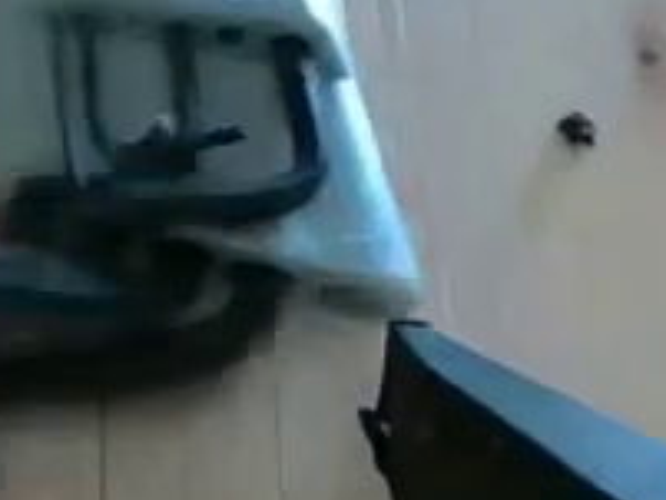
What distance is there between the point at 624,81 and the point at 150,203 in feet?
0.233

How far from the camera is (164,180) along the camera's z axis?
0.374 feet

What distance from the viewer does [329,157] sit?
0.123 meters

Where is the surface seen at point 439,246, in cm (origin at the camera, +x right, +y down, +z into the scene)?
(1.2, -0.1, 13.3)

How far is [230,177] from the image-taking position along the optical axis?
0.384 ft

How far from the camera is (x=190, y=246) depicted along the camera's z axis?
0.115 meters

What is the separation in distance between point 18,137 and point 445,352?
0.160 feet

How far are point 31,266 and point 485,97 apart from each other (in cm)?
6.4

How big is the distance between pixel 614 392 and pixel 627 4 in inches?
2.19

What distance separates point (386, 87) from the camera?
0.139 m

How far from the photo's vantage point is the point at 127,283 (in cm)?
11.3

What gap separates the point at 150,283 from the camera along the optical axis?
114 millimetres

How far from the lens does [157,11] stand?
12.0 cm

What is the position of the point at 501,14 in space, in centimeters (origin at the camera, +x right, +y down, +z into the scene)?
(2.1, -3.1, 15.0)

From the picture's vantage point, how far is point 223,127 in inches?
4.66

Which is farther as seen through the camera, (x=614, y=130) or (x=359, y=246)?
(x=614, y=130)

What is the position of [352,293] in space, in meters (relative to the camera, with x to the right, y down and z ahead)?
(0.002, 0.005, 0.125)

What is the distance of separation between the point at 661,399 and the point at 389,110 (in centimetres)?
4.5

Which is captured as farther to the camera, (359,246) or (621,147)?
(621,147)

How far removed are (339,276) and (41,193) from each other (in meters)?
0.034
